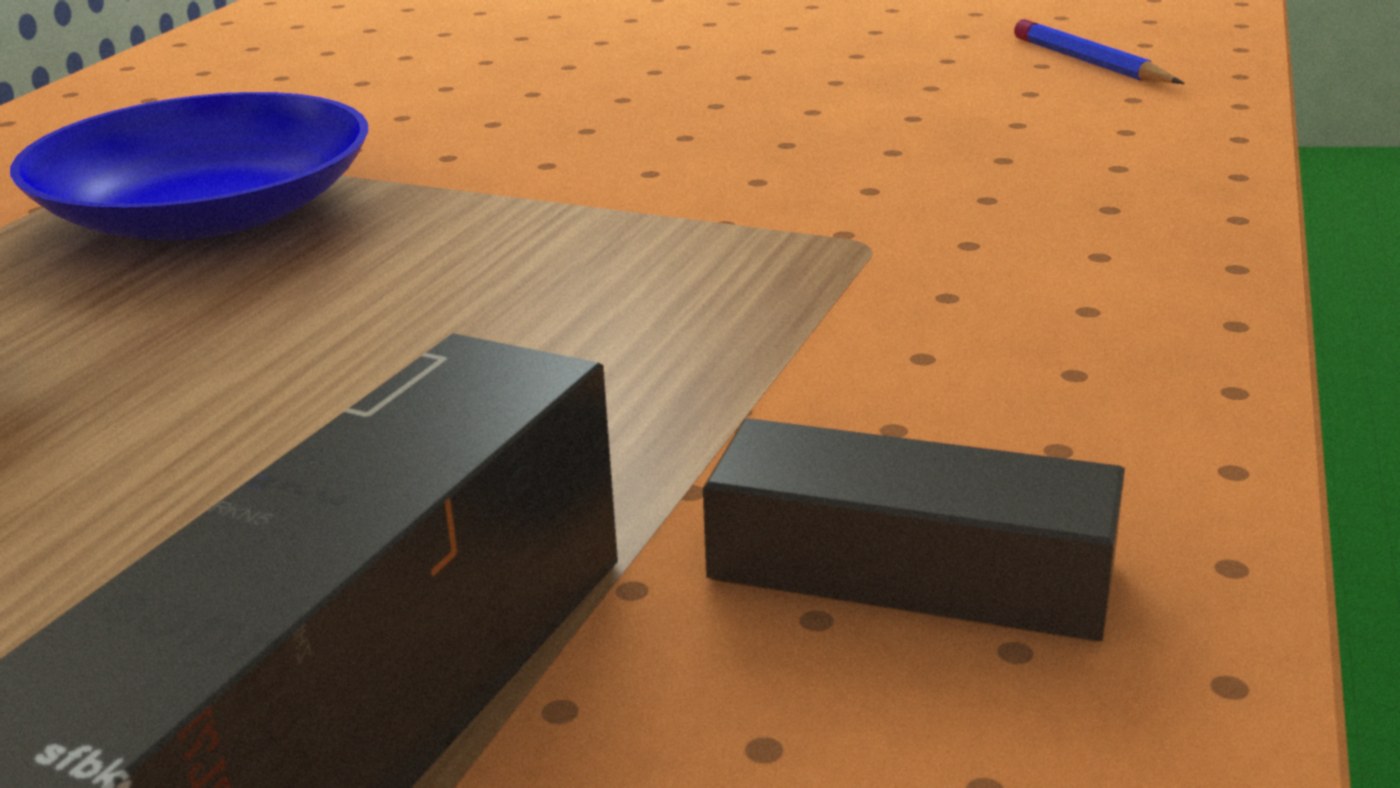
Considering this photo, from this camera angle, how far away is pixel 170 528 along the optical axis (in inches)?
13.96

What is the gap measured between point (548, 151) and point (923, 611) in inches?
12.53

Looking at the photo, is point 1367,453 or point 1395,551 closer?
point 1395,551

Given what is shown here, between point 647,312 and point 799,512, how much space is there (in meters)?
0.15

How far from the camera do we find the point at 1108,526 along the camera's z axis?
29.7 centimetres

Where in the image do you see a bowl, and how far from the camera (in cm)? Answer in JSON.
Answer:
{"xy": [192, 163], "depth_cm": 56.5}

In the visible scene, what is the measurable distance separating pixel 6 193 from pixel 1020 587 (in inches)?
16.81

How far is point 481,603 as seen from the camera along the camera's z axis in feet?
0.93

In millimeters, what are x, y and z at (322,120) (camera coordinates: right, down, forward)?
(-141, -102, 563)

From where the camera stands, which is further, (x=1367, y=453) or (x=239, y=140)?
(x=1367, y=453)

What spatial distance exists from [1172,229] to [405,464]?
30.6 cm

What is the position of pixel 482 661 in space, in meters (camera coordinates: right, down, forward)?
(-0.042, 0.051, 0.289)

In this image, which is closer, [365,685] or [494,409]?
[365,685]

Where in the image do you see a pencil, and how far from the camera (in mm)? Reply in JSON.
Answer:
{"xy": [1092, 52], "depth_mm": 651}

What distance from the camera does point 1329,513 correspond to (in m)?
1.80

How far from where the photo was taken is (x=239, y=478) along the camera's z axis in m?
0.37

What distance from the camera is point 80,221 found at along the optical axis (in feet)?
1.60

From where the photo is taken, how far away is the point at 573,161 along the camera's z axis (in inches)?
22.44

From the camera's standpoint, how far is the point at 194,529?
26.0 cm
